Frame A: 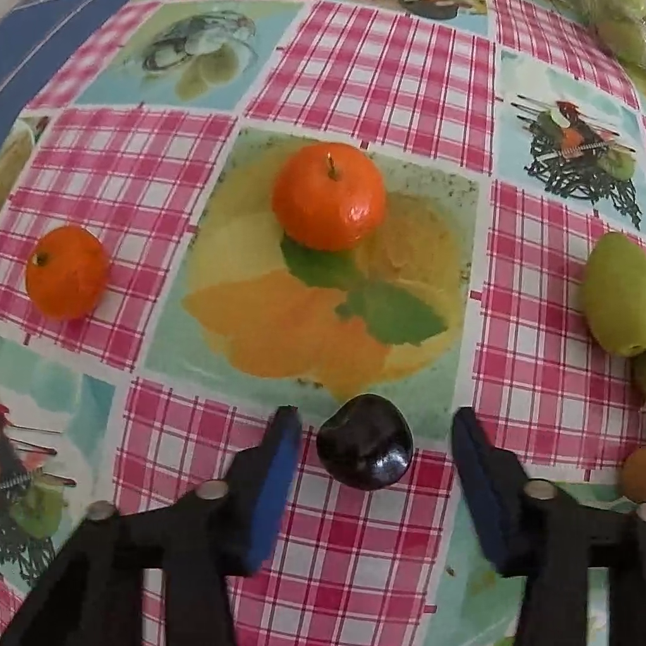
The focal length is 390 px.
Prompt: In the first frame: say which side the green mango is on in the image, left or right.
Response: right

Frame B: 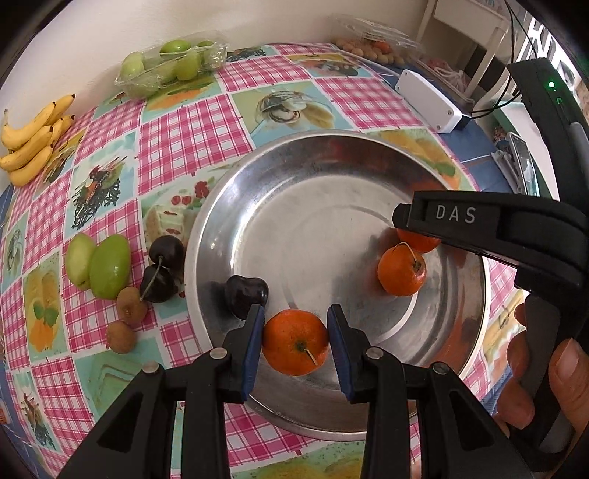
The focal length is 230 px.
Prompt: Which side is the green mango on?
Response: left

